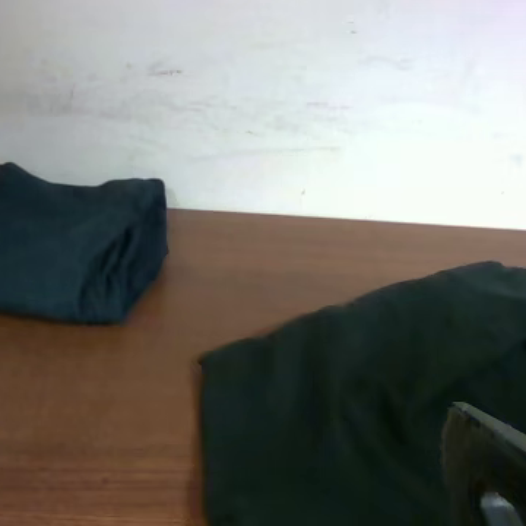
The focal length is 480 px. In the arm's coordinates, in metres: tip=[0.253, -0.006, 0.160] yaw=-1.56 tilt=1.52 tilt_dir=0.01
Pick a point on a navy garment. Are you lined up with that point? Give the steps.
Navy garment: pixel (6, 241)
Going straight down, the gripper lands: below the image
Offset right in the image ≈ -0.179 m
Offset up in the image ≈ 0.311 m
Image right, in the arm's axes = (cos(yaw), sin(yaw)) = (cos(-1.56), sin(-1.56)) = (0.011, -1.000)
Image up, in the arm's axes = (-sin(yaw), cos(yaw)) = (1.000, 0.011)
Move = offset right * image right + offset up * image up = -0.179 * (0.011, -1.000) + 0.311 * (1.000, 0.011) = (0.309, 0.182) m
Goal = tip + move = (0.253, -0.006) + (0.309, 0.182) = (0.562, 0.176) m
Length of the move = sqrt(0.309^2 + 0.182^2) = 0.359 m
Lined up (within 0.02 m)? 0.359 >= 0.02, so no
